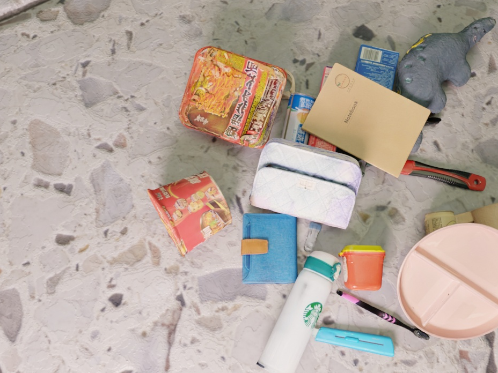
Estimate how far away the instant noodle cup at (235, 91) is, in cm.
96.0
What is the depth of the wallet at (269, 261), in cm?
92.1
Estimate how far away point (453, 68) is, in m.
0.961
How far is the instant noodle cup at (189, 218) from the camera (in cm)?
88.9
